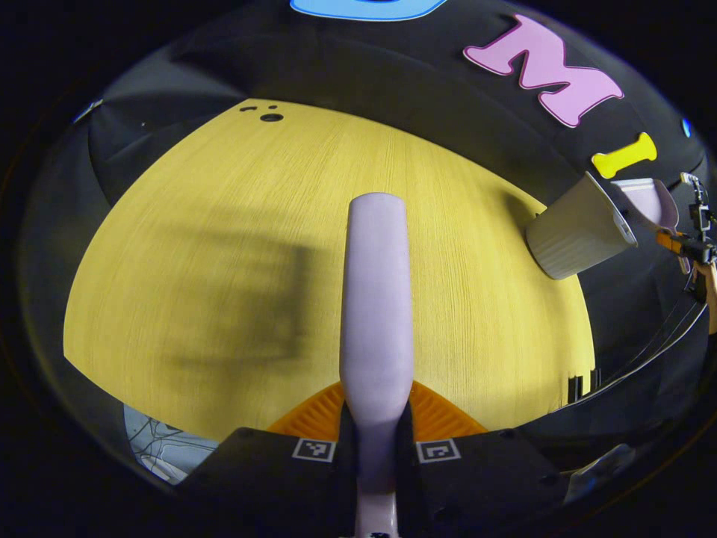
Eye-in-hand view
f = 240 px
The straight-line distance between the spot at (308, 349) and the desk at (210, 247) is 7 in.
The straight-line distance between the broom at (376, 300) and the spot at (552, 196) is 37 in.
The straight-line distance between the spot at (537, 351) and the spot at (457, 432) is 17 in.
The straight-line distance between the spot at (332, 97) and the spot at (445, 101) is 11 in.
